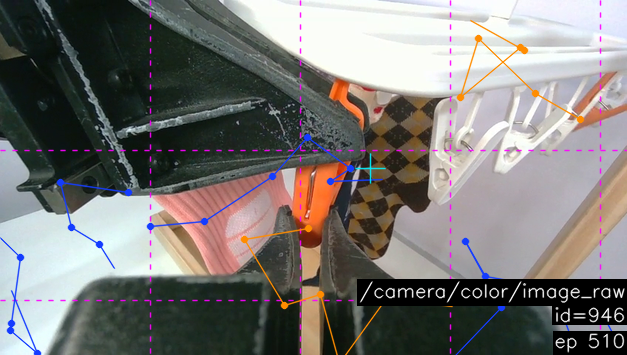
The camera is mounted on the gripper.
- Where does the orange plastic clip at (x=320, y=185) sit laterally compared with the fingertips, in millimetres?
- 3 millimeters right
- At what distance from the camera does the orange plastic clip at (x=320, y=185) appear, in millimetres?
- around 117 millimeters
